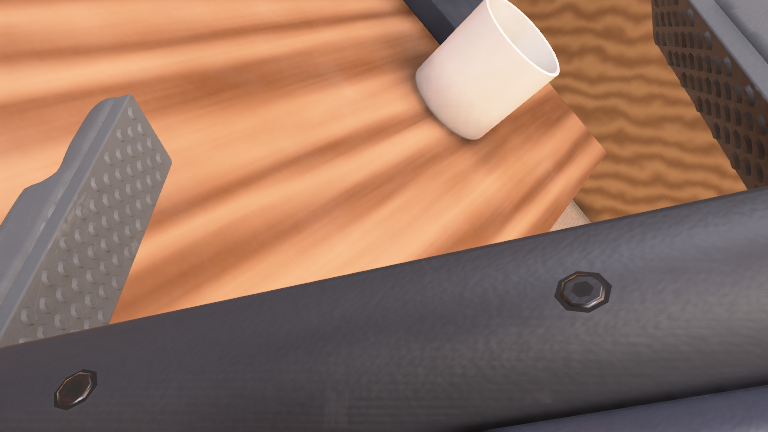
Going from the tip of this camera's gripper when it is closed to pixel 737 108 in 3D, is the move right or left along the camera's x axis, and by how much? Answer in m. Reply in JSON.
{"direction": "right", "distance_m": 0.052}

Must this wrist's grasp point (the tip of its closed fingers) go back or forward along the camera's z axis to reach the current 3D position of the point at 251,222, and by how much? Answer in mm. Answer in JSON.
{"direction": "forward", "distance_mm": 243}

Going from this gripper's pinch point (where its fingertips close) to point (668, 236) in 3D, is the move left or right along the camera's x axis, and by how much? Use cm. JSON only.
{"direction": "right", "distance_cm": 2.5}

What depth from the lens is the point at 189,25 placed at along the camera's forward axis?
1.515ft

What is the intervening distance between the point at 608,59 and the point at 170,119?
0.988m

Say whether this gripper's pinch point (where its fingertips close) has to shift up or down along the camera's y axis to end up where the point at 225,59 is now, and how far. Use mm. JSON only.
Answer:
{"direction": "up", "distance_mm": 71}

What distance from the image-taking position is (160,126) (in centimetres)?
39.1

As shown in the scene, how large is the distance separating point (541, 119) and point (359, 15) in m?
0.268

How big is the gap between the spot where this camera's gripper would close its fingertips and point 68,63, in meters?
0.280

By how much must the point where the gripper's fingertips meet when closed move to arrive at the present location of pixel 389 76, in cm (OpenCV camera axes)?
(0.5, -8.8, 45.8)

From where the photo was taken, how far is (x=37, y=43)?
36.6 centimetres

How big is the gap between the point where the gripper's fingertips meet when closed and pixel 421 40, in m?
0.569

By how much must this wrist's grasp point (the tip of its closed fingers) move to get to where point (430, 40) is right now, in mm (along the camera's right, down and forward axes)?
(47, -146, 565)

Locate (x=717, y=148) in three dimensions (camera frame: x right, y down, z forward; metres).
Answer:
(0.560, -0.113, 1.188)

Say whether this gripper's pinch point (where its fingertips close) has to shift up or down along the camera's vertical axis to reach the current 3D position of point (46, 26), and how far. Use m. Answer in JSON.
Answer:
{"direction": "up", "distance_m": 0.069}

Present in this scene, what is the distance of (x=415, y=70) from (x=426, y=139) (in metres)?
0.094

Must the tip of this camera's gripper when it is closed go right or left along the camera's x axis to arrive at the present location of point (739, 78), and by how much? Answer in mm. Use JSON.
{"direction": "right", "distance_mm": 51}

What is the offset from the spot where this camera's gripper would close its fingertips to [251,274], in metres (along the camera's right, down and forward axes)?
(-0.070, 0.063, 0.221)

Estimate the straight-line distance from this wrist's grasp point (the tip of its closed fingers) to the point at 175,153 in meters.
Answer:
0.261

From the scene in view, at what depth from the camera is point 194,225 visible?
367 mm
